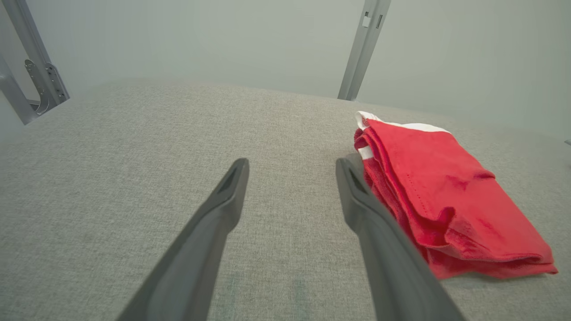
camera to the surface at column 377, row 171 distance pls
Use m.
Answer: ~0.194 metres
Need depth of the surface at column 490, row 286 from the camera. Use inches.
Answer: ~6.6 inches
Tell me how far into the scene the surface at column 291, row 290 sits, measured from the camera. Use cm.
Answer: ~14.4 centimetres
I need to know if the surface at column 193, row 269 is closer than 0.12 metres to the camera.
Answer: yes
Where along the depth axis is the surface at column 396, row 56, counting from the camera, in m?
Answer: ~0.636 metres
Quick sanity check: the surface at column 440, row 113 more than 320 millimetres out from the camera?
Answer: yes
